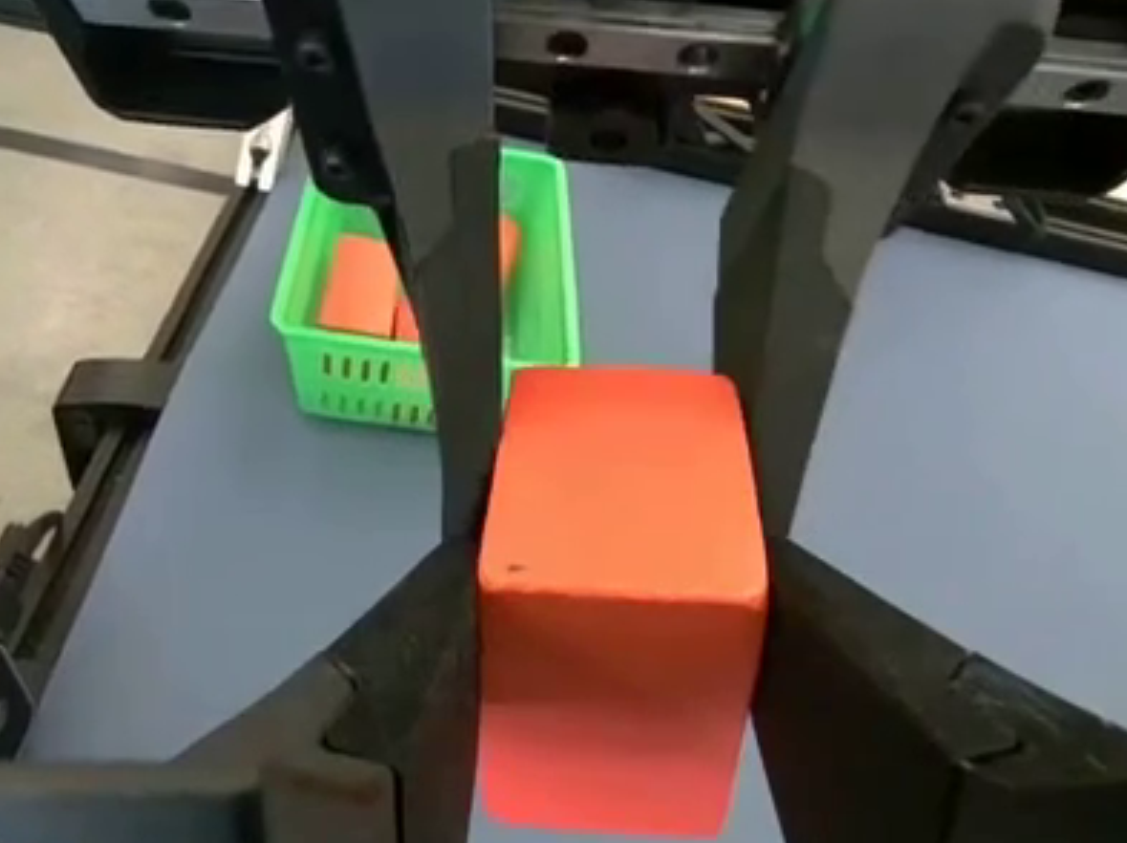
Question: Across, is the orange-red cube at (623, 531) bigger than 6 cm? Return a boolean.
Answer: false

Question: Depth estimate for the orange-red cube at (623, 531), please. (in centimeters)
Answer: I'd estimate 9.3 cm.

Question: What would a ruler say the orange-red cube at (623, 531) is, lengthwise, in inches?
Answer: Maybe 2.2 in.

